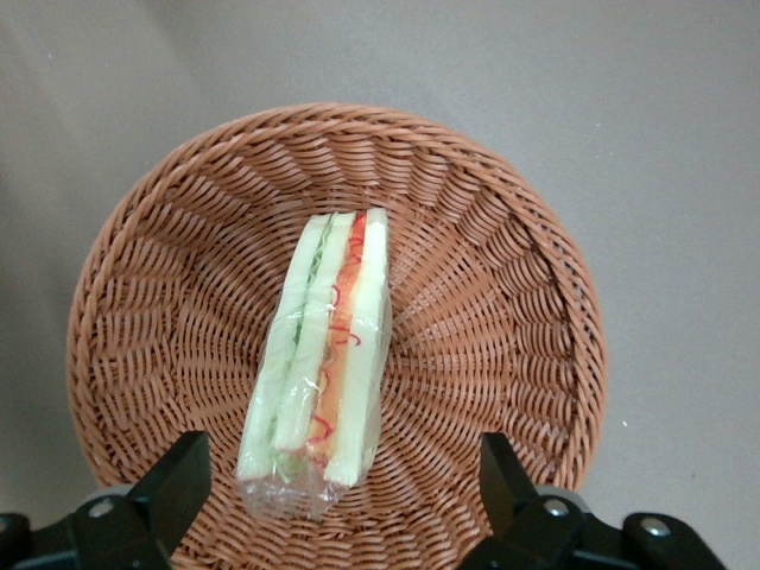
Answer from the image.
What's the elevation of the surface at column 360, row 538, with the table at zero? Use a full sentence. Relative to the table, the height of the surface at column 360, row 538 is 2.4 centimetres.
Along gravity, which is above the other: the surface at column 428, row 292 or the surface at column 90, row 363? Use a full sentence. Of the surface at column 428, row 292 and the surface at column 90, row 363, the surface at column 90, row 363 is higher.
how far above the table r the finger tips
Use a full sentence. The fingertips are 14.0 centimetres off the table.
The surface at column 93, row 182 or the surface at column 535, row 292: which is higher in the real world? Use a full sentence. The one that's higher is the surface at column 535, row 292.
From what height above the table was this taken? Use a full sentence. The camera is 29.5 centimetres above the table.
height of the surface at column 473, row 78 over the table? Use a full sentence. Relative to the table, the height of the surface at column 473, row 78 is 0.0 centimetres.
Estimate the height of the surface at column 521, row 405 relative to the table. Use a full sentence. Measured up from the table, the surface at column 521, row 405 is at 1.9 centimetres.
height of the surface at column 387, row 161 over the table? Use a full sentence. The surface at column 387, row 161 is 3.8 centimetres above the table.
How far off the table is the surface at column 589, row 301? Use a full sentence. Relative to the table, the height of the surface at column 589, row 301 is 5.7 centimetres.
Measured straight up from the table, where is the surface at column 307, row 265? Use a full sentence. The surface at column 307, row 265 is 6.4 centimetres above the table.
